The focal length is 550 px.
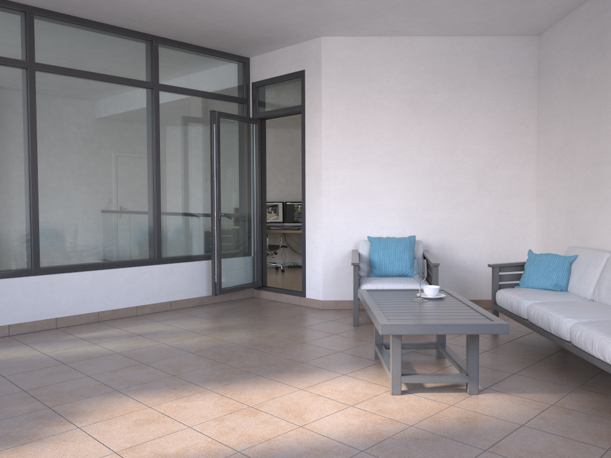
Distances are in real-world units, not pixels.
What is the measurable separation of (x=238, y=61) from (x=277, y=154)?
4.17m

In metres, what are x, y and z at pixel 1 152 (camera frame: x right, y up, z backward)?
(-2.63, 0.66, -4.76)

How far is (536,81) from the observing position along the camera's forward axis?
19.1 ft

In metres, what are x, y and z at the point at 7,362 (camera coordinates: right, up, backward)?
(-2.16, -0.96, -3.99)

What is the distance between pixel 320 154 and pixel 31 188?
2.80 meters

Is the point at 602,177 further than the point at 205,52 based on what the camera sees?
No

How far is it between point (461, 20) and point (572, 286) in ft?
8.87

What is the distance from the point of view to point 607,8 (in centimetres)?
447

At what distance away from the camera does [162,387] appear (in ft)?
11.3

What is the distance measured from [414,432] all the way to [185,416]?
120cm

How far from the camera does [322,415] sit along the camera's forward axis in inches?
116

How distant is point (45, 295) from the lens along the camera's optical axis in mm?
4991

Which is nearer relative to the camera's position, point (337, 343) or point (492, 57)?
point (337, 343)

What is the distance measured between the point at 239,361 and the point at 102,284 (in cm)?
209

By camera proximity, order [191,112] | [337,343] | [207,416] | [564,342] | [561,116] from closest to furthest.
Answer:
[207,416] < [564,342] < [337,343] < [561,116] < [191,112]

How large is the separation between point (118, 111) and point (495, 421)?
446 cm

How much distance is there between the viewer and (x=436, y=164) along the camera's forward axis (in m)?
5.85

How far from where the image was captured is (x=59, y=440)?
2.66 m

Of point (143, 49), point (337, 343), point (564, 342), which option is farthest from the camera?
point (143, 49)

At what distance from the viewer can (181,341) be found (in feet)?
15.0

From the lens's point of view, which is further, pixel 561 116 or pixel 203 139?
pixel 203 139

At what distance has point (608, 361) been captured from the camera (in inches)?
118

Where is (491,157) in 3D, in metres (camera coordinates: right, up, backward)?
(1.98, 0.77, -5.85)
